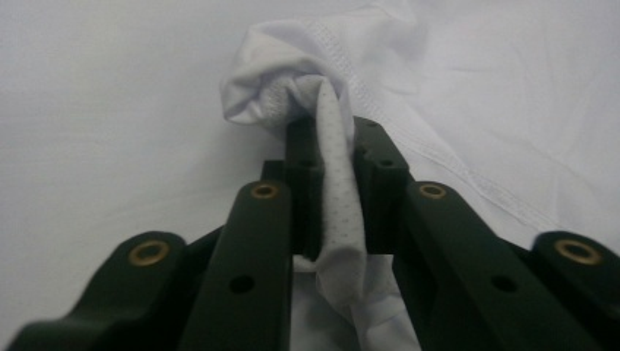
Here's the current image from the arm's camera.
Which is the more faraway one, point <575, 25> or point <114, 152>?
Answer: Point <575, 25> lies farther out.
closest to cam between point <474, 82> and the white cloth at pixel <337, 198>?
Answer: The white cloth at pixel <337, 198> is the nearer one.
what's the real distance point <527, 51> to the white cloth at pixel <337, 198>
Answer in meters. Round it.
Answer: Around 0.12 metres, point to point.
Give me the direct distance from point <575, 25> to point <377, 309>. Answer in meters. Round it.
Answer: Best guess: 0.15 metres.
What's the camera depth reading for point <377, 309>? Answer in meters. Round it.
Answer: About 0.08 metres from the camera.
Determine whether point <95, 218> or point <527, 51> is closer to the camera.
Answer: point <95, 218>
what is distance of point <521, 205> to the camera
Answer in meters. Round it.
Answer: 0.10 metres.
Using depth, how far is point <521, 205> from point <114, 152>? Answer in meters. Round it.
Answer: ~0.14 metres
